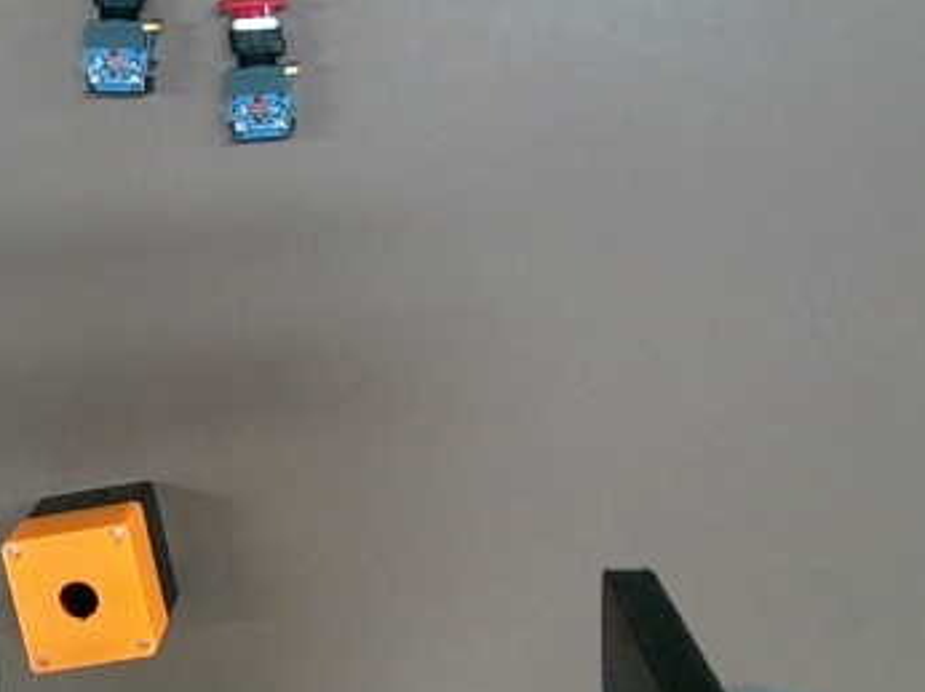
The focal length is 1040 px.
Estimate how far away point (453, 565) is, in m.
0.625
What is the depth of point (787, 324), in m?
0.599
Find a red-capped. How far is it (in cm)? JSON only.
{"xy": [257, 4], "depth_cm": 55.6}
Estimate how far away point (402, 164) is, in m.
0.593
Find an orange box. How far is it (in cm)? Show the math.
Location: (89, 573)
Edge pixels: (74, 496), (107, 661)
Apparent size = sqrt((107 - 74)**2 + (661 - 496)**2) = 168 px
Physical size ~ 9.4 cm
Depth = focal length * physical size / apparent size = 1040 * 9.4 / 168 = 58.2 cm
